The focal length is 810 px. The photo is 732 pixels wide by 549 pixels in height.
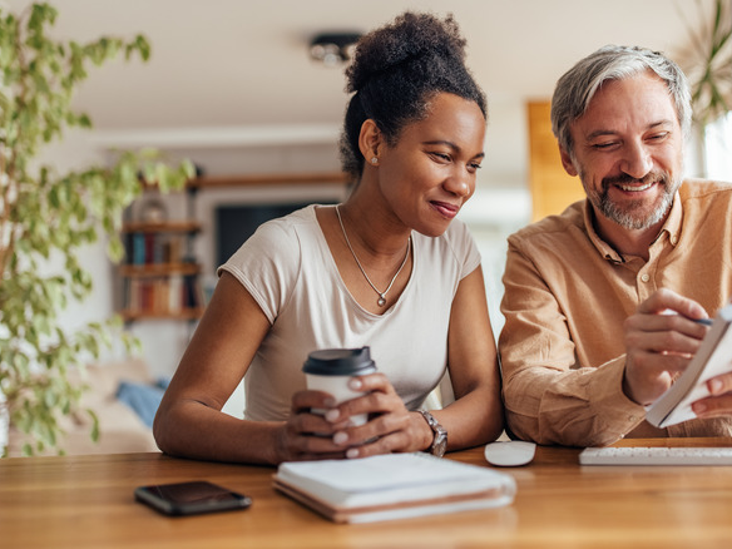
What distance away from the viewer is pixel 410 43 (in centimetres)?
156

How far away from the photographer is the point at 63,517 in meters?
0.87

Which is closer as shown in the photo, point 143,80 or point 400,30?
point 400,30

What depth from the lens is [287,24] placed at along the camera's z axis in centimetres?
462

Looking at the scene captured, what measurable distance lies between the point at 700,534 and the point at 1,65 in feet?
8.60

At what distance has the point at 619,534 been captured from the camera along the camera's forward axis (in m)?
0.71

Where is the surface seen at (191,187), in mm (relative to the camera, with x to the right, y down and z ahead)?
(-1634, -815, 7676)

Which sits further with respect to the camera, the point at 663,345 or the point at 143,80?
the point at 143,80

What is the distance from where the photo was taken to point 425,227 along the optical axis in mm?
1515

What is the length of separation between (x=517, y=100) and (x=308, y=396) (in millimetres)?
5621

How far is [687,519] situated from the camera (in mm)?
759

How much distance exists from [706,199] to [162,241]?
660 cm

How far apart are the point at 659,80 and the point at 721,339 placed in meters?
0.82

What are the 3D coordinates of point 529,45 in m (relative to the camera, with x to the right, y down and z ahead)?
(1.03, -1.44, 5.09)

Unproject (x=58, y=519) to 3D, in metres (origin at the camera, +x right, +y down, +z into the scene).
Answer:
(-0.32, 0.26, 0.86)

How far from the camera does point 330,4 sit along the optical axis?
4359 mm

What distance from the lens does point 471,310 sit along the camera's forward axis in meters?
1.56

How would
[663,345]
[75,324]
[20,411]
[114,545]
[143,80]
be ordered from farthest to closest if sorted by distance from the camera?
[75,324], [143,80], [20,411], [663,345], [114,545]

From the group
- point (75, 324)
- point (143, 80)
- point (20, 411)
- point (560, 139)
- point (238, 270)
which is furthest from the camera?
point (75, 324)

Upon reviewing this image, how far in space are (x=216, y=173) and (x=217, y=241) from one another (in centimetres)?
66

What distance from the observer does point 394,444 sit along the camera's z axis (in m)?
1.07

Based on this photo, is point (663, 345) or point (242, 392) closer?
point (663, 345)

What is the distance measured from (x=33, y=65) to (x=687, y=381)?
2469mm
